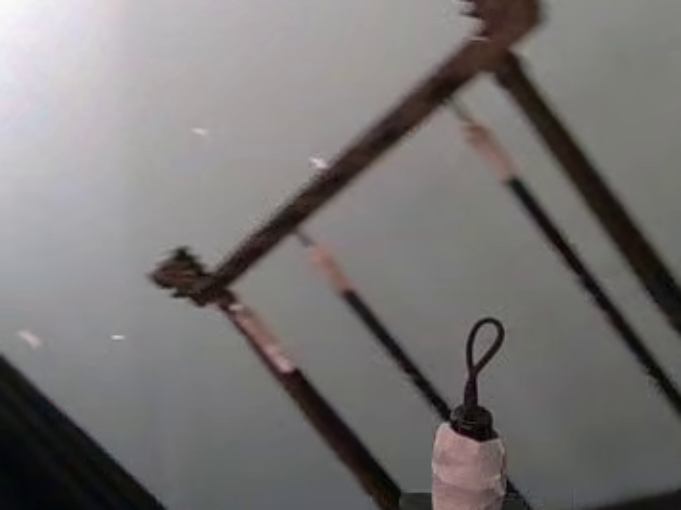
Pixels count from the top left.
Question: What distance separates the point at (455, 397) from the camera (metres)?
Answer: Around 0.641 metres

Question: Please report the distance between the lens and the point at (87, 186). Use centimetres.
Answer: Around 77.3 centimetres

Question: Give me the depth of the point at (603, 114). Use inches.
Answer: Around 17.2 inches

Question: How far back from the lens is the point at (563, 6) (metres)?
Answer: Around 0.418 metres

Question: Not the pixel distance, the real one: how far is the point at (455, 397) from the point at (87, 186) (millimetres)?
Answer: Around 415 millimetres

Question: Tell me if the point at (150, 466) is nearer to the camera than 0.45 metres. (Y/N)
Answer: N

